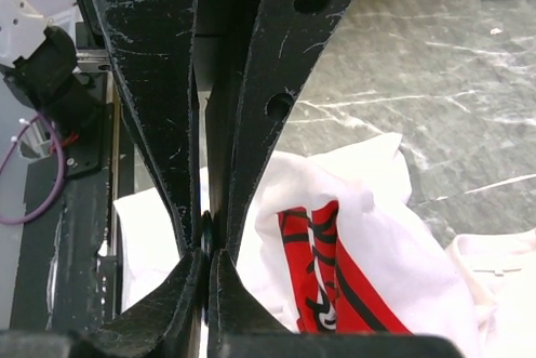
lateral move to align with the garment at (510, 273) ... Right: 232 millimeters.
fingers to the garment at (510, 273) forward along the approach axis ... 93 millimeters.
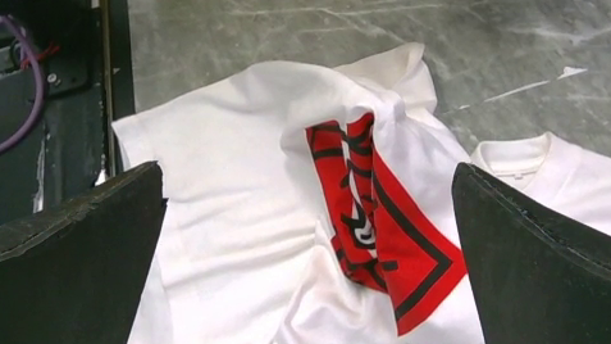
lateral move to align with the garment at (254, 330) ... Left: 50 millimeters.
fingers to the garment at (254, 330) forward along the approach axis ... 39 millimeters.
